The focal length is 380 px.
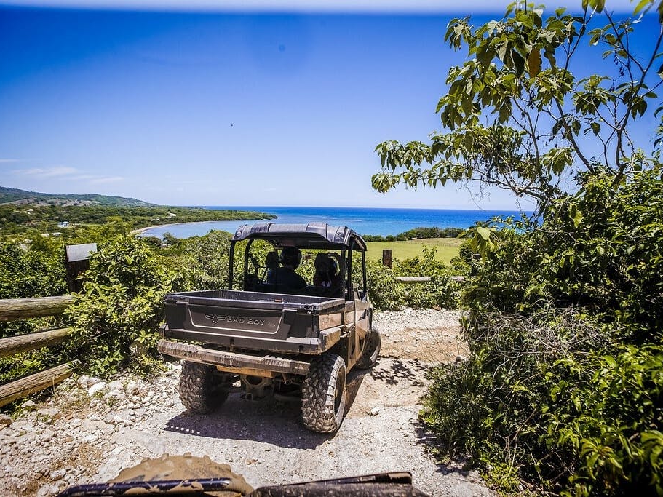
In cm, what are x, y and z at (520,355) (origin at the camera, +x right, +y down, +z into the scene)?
(185, 105, 379)

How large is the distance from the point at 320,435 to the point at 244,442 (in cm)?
89

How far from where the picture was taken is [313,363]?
4441 millimetres

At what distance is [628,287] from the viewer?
13.8 ft

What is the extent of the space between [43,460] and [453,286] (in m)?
11.4

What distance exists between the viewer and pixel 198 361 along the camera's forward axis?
423 centimetres

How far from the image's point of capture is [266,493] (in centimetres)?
203

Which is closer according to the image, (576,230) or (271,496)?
(271,496)

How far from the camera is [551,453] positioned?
136 inches

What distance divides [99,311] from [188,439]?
2.80 m

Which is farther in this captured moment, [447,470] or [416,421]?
[416,421]

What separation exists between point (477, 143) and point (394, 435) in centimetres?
440

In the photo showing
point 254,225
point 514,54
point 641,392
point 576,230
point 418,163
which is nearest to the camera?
point 641,392

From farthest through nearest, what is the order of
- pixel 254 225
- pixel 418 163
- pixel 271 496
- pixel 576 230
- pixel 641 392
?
pixel 418 163
pixel 254 225
pixel 576 230
pixel 641 392
pixel 271 496

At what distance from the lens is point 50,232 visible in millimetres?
18050

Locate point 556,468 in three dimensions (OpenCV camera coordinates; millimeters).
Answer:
(1958, 1917, 3388)

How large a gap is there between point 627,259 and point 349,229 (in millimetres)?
3085

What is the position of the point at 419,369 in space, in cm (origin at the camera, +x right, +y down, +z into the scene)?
(161, 222, 708)

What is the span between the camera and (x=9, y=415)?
4519mm

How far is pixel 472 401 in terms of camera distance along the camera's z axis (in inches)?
160

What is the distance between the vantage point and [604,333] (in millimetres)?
3610

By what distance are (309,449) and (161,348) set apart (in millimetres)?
2016

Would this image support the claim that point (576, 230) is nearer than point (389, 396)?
Yes
